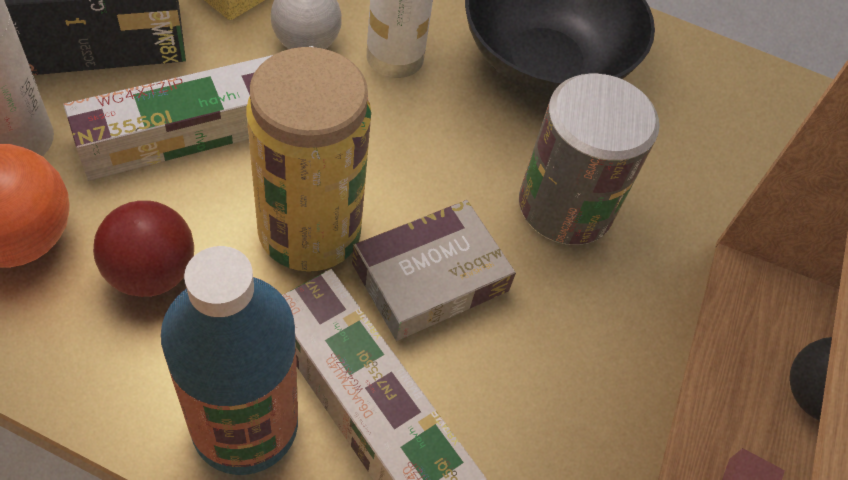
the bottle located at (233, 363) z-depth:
16.4 inches.
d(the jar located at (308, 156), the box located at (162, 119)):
6.8 inches.
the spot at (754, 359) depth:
23.9 inches.
